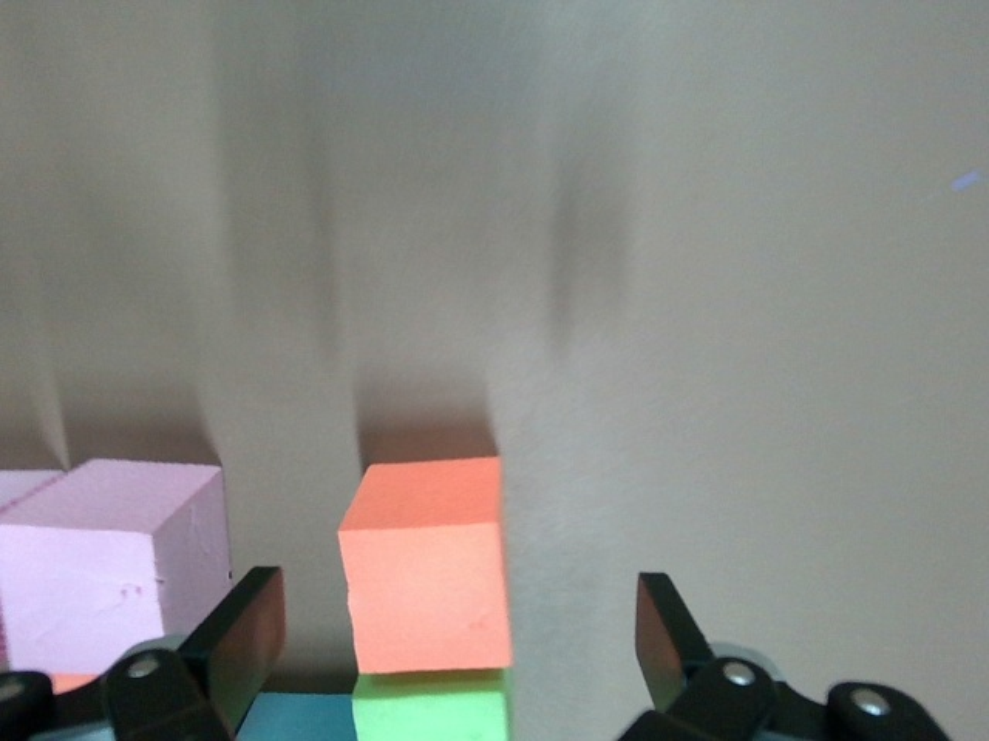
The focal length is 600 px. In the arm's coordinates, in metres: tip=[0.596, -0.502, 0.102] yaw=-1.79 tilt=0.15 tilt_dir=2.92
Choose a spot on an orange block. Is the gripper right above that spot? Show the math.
Orange block: at (421, 531)
Going straight down, the gripper lands at: (470, 514)
Offset right in the image ~ -0.017 m
Offset up in the image ~ -0.003 m
Image right, in the arm's axes = (cos(yaw), sin(yaw)) = (cos(-1.79), sin(-1.79)) = (-0.217, -0.976)
Image up, in the arm's axes = (-sin(yaw), cos(yaw)) = (0.976, -0.217)
Move = offset right * image right + offset up * image up = -0.017 * (-0.217, -0.976) + (-0.003) * (0.976, -0.217) = (0.001, 0.017) m
Goal = tip + move = (0.596, -0.502) + (0.001, 0.017) = (0.597, -0.485) m
Length of the move = sqrt(0.001**2 + 0.017**2) = 0.017 m
Lined up (within 0.02 m)? 0.017 < 0.02, so yes
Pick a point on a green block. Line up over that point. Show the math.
Green block: at (430, 706)
Going straight down, the gripper lands at: (470, 514)
Offset right in the image ~ -0.017 m
Offset up in the image ~ -0.068 m
Image right, in the arm's axes = (cos(yaw), sin(yaw)) = (cos(-1.79), sin(-1.79)) = (-0.217, -0.976)
Image up, in the arm's axes = (-sin(yaw), cos(yaw)) = (0.976, -0.217)
Move = offset right * image right + offset up * image up = -0.017 * (-0.217, -0.976) + (-0.068) * (0.976, -0.217) = (-0.063, 0.031) m
Goal = tip + move = (0.596, -0.502) + (-0.063, 0.031) = (0.533, -0.471) m
Length of the move = sqrt((-0.063)**2 + 0.031**2) = 0.070 m
Lined up before moving (within 0.02 m)? 0.070 >= 0.02, so no
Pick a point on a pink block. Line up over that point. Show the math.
Pink block: at (115, 554)
Going straight down, the gripper lands at: (470, 514)
Offset right in the image ~ -0.132 m
Offset up in the image ~ -0.014 m
Image right, in the arm's axes = (cos(yaw), sin(yaw)) = (cos(-1.79), sin(-1.79)) = (-0.217, -0.976)
Image up, in the arm's axes = (-sin(yaw), cos(yaw)) = (0.976, -0.217)
Move = offset right * image right + offset up * image up = -0.132 * (-0.217, -0.976) + (-0.014) * (0.976, -0.217) = (0.015, 0.132) m
Goal = tip + move = (0.596, -0.502) + (0.015, 0.132) = (0.611, -0.370) m
Length of the move = sqrt(0.015**2 + 0.132**2) = 0.133 m
Lined up before moving (within 0.02 m)? 0.133 >= 0.02, so no
